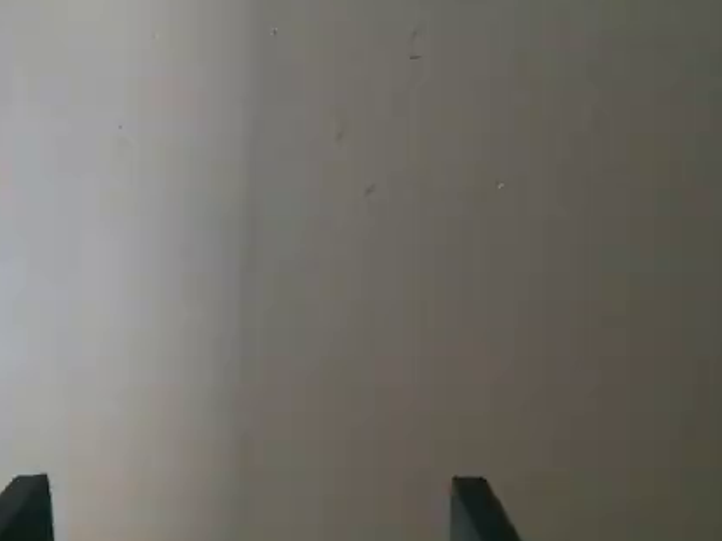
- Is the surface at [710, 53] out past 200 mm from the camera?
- yes
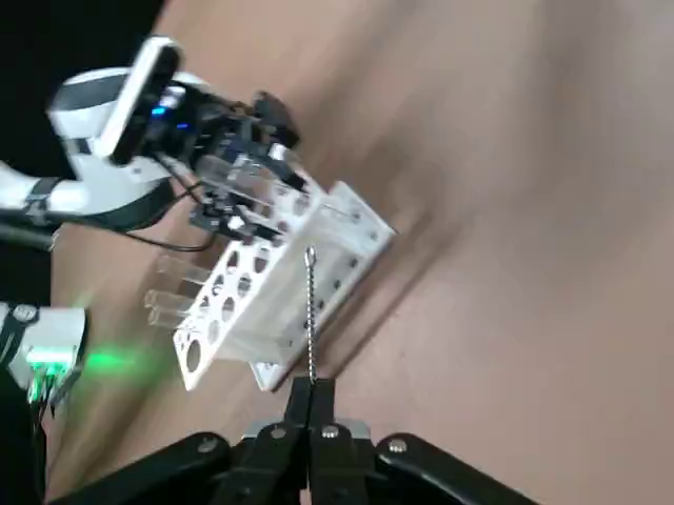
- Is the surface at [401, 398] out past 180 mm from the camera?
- yes
